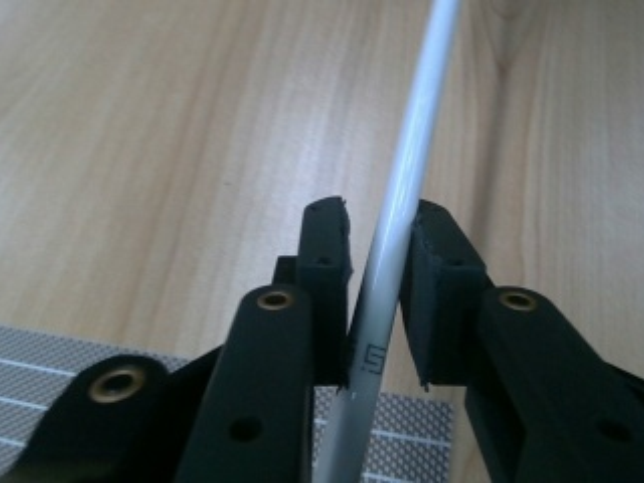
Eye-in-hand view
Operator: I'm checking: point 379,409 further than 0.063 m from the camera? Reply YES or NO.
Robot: YES
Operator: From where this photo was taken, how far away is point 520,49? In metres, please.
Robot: 0.177 m
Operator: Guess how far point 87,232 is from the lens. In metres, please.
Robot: 0.183 m
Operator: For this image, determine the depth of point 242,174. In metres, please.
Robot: 0.179 m
